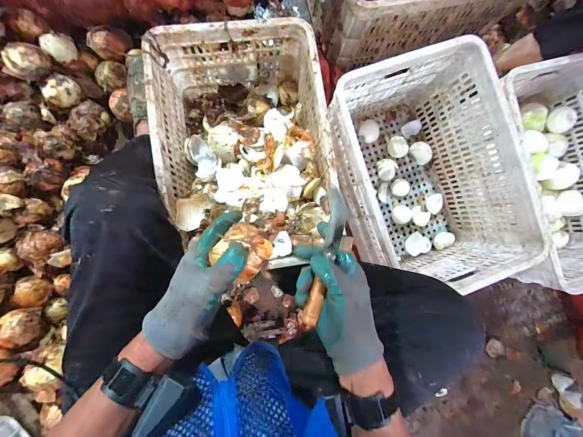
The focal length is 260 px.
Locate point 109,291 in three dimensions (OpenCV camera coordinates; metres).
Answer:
(-0.252, 0.101, 0.365)

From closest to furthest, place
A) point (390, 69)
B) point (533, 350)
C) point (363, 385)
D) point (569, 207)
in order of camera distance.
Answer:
point (363, 385)
point (390, 69)
point (569, 207)
point (533, 350)

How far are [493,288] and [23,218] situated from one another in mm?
1391

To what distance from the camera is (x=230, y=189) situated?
2.045ft

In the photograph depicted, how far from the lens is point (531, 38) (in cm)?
68.0

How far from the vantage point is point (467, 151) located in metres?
0.711

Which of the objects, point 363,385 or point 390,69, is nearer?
point 363,385

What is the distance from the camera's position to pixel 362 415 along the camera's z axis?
32.5 centimetres

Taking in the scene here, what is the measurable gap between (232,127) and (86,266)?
1.509 ft

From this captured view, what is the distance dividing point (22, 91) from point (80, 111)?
14.0 cm

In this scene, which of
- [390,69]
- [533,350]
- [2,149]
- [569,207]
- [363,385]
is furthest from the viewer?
[533,350]

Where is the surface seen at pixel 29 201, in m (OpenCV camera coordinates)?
(-0.644, -0.043, 0.648)

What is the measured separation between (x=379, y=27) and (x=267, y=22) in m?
0.305

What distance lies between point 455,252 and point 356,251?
28.9cm

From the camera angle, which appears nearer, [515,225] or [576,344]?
[515,225]

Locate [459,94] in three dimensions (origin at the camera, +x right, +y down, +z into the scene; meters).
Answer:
(0.429, -0.316, 0.672)

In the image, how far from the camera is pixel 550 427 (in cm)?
90.5

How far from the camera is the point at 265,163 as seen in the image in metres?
0.646

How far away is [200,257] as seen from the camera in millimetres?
355

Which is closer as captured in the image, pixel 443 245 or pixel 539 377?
pixel 443 245

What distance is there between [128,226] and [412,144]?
79.8 centimetres

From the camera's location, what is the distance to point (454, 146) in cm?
75.3

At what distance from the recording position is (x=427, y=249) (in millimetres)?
838
